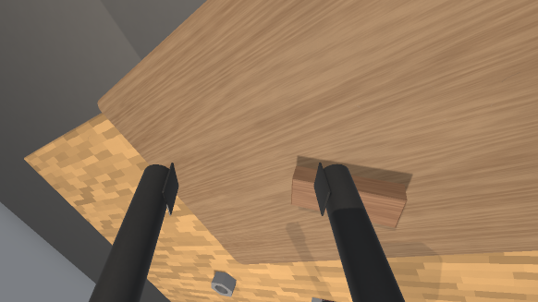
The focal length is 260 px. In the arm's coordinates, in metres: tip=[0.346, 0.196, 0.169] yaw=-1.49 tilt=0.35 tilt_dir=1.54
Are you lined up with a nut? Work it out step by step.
Nut: at (224, 282)
Going straight down, the gripper lands at: (299, 70)
Offset right in the image ≈ -0.078 m
Offset up in the image ≈ -0.372 m
Image right, in the arm's axes = (cos(yaw), sin(yaw)) = (cos(-1.49), sin(-1.49)) = (0.081, -0.997)
Image up, in the arm's axes = (-sin(yaw), cos(yaw)) = (0.997, 0.081)
Move = offset right · image right + offset up · image up = -0.078 · (0.081, -0.997) + (-0.372) · (0.997, 0.081) = (-0.377, 0.048) m
Target = tip + move = (0.346, 0.196) + (-0.377, 0.048) = (-0.031, 0.244) m
Length of the move = √((-0.377)² + 0.048²) = 0.380 m
Lined up (within 0.02 m)? 0.380 ≥ 0.02, so no
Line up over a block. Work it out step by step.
Block: at (372, 191)
Going straight down, the gripper lands at: (299, 70)
Offset right in the image ≈ 0.077 m
Offset up in the image ≈ -0.091 m
Image right, in the arm's axes = (cos(yaw), sin(yaw)) = (cos(-1.49), sin(-1.49)) = (0.081, -0.997)
Image up, in the arm's axes = (-sin(yaw), cos(yaw)) = (0.997, 0.081)
Move = offset right · image right + offset up · image up = 0.077 · (0.081, -0.997) + (-0.091) · (0.997, 0.081) = (-0.084, -0.084) m
Target = tip + move = (0.346, 0.196) + (-0.084, -0.084) = (0.262, 0.112) m
Length of the move = √((-0.084)² + (-0.084)²) = 0.119 m
Already lined up (within 0.02 m)? 0.119 ≥ 0.02, so no
